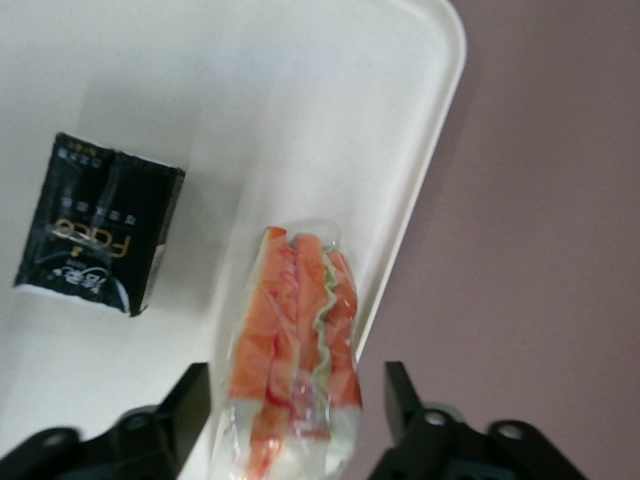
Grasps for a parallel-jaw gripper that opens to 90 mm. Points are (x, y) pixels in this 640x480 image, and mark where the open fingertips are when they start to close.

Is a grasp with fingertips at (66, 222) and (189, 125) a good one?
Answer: No

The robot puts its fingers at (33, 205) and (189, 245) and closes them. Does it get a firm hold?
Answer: Yes

